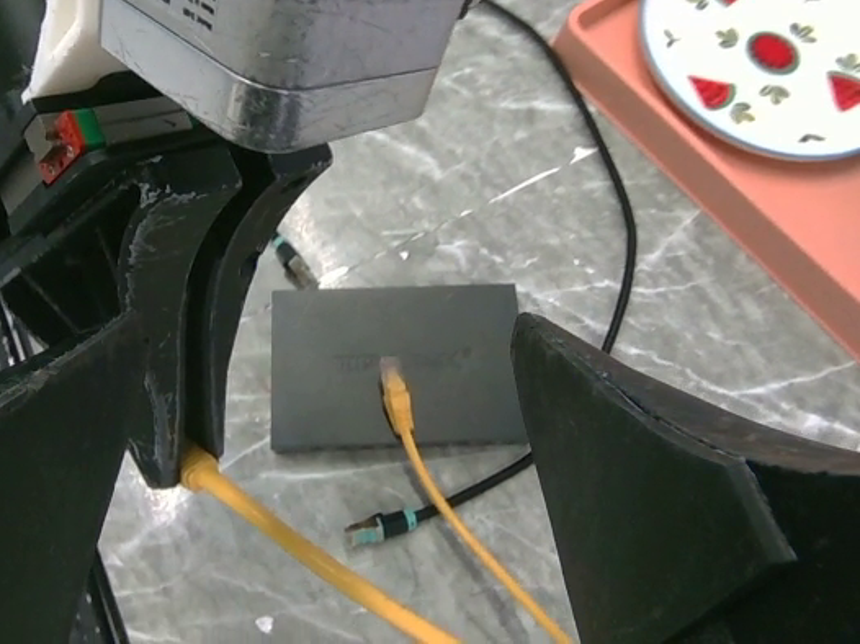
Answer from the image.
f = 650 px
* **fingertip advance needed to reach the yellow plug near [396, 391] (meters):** 0.104
